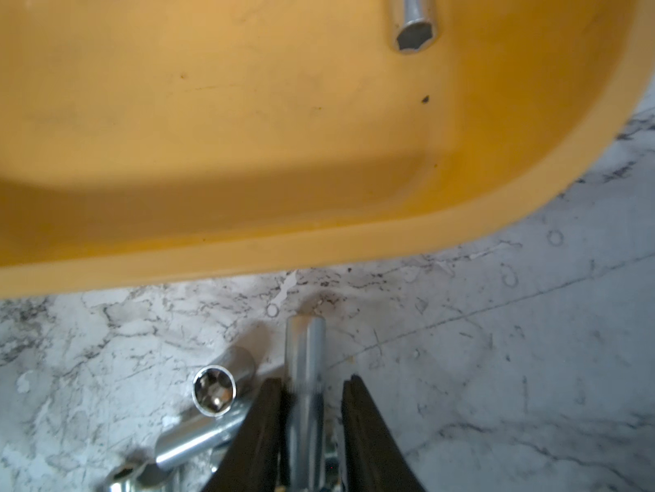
Now determine: the surface at 265,433 or the surface at 136,321, which is farther from the camera?
The surface at 136,321.
Compute the depth of the socket @ 305,361 in camera coordinates. (Unit: cm)
8.9 centimetres.
Tell me how far into the scene the surface at 169,398 sits, measured from the camera. (Unit: cm)
11.3 centimetres.
How far away from the viewer does the surface at 489,366 sit? (Unit: cm)
10.8 centimetres.
5.3 centimetres — is the surface at 521,347 closer than that to the camera? (Y/N)
N.
Not the pixel distance, the real one: how far is the surface at 136,321 from the socket @ 305,361? (Unit: cm)
8.0 centimetres.
What distance is the surface at 577,354 from the camera at? (Unit: cm)
10.7 centimetres.
